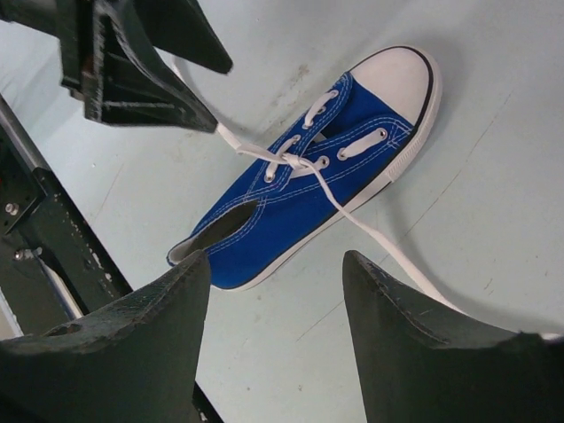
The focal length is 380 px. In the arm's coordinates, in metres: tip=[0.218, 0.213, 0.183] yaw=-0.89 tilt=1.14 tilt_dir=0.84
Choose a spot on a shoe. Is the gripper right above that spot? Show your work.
Shoe: pixel (349, 145)
Going straight down, the gripper lands at: (348, 279)
Error right in the image ~ 0.014 m
Error up in the image ~ 0.094 m
Image right, in the arm's axes = (cos(yaw), sin(yaw)) = (cos(-0.89), sin(-0.89)) = (0.629, -0.777)
Image up, in the arm's axes = (-sin(yaw), cos(yaw)) = (0.777, 0.629)
Move = error right * image right + error up * image up = 0.014 * (0.629, -0.777) + 0.094 * (0.777, 0.629) = (0.082, 0.048) m
Goal = tip + move = (0.218, 0.213) + (0.082, 0.048) = (0.300, 0.261) m
Length of the move = sqrt(0.082**2 + 0.048**2) = 0.095 m
Lined up (within 0.02 m)? 0.095 >= 0.02, so no
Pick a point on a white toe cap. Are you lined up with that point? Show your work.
White toe cap: pixel (391, 73)
Going straight down, the gripper lands at: (348, 279)
Error right in the image ~ 0.048 m
Error up in the image ~ 0.152 m
Image right, in the arm's axes = (cos(yaw), sin(yaw)) = (cos(-0.89), sin(-0.89)) = (0.629, -0.777)
Image up, in the arm's axes = (-sin(yaw), cos(yaw)) = (0.777, 0.629)
Move = error right * image right + error up * image up = 0.048 * (0.629, -0.777) + 0.152 * (0.777, 0.629) = (0.148, 0.058) m
Goal = tip + move = (0.218, 0.213) + (0.148, 0.058) = (0.366, 0.271) m
Length of the move = sqrt(0.148**2 + 0.058**2) = 0.159 m
Lined up (within 0.02 m)? 0.159 >= 0.02, so no
